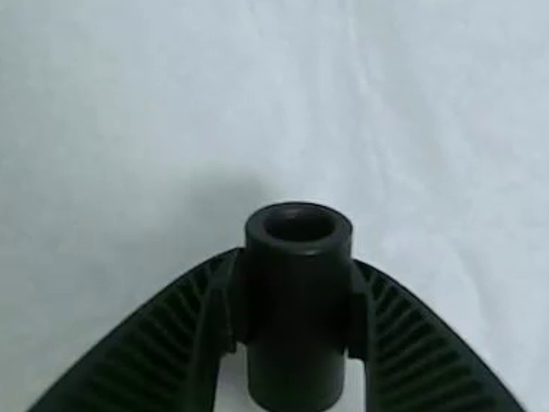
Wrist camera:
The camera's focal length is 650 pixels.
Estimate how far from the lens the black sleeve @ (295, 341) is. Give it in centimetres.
13.1

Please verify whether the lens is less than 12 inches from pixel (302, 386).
Yes.

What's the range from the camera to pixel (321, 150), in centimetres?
17.6

